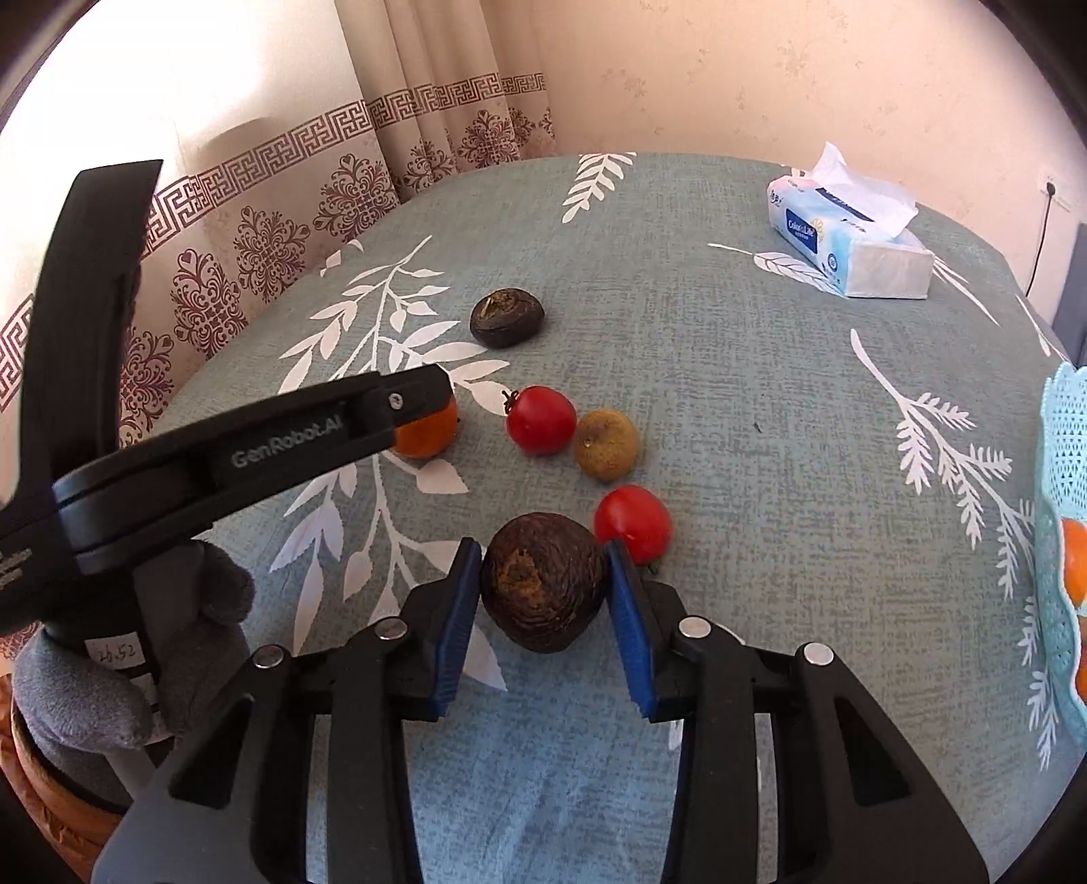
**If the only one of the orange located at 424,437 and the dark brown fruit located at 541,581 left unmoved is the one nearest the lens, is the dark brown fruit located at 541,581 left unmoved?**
yes

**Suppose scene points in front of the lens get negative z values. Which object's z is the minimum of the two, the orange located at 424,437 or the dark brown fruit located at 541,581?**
the orange

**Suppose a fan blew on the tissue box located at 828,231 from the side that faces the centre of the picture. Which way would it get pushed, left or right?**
right

